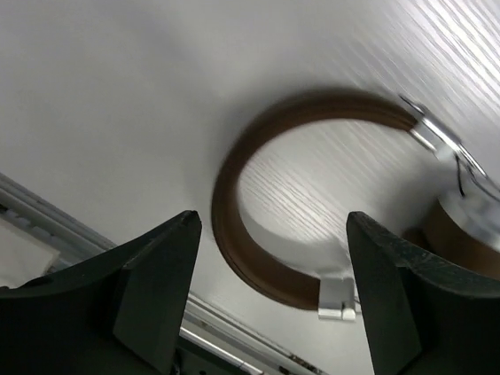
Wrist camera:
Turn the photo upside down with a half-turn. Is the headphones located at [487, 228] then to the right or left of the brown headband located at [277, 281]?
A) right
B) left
B) left
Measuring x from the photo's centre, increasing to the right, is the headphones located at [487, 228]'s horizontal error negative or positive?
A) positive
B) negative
A) positive
